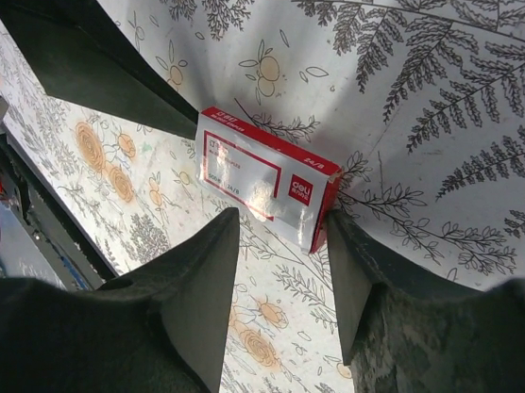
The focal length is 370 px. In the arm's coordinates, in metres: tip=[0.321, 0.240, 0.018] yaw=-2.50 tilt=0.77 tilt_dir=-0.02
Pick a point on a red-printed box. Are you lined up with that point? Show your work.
Red-printed box: pixel (282, 181)
Going straight down, the gripper lands at: (283, 216)
Error right in the image ≈ 0.000 m
Error up in the image ≈ 0.016 m
Image right, in the arm's axes = (cos(yaw), sin(yaw)) = (cos(-2.50), sin(-2.50)) = (-0.801, -0.598)
Image up, in the arm's axes = (-sin(yaw), cos(yaw)) = (0.598, -0.801)
Move = error right · image right + error up · image up = 0.000 · (-0.801, -0.598) + 0.016 · (0.598, -0.801) = (0.010, -0.013) m
New position = tip + move = (0.321, 0.240) + (0.010, -0.013) = (0.331, 0.227) m
Distance to move = √(0.010² + (-0.013)²) = 0.016 m
Lined up (within 0.02 m)? 0.016 < 0.02, so yes
